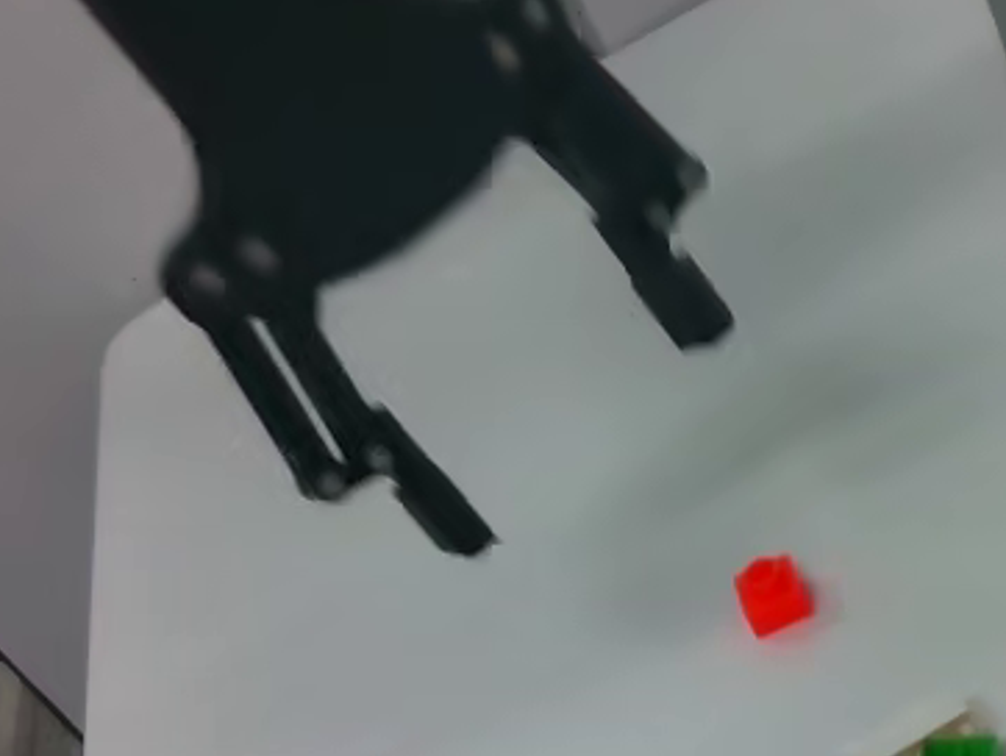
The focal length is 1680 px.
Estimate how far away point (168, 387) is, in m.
0.663
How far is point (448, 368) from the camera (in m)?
0.580
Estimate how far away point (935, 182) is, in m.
0.532
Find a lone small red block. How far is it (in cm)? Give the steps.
Pixel: (771, 596)
Edges: (755, 559), (789, 626)
Span in pixels = √((789 - 755)² + (626 - 559)²) = 75 px
Actual span ≈ 1.9 cm
Distance from the camera = focal length · actual span / span in pixels = 1680 · 1.9 / 75 = 42.6 cm
